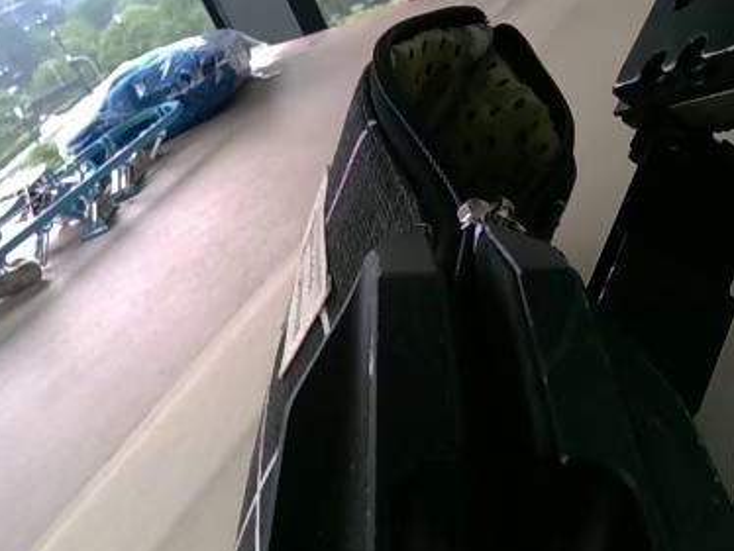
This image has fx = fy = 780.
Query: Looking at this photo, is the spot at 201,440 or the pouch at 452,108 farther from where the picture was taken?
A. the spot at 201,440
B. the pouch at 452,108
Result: A
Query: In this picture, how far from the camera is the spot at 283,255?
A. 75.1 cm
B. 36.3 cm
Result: B
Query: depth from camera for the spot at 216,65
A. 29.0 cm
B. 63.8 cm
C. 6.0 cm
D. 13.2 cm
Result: B
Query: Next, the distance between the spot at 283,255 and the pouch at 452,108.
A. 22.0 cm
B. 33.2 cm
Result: A
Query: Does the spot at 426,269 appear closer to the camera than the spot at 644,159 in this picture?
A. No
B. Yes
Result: B
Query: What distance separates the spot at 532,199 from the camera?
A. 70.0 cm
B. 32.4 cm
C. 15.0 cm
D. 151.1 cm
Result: C
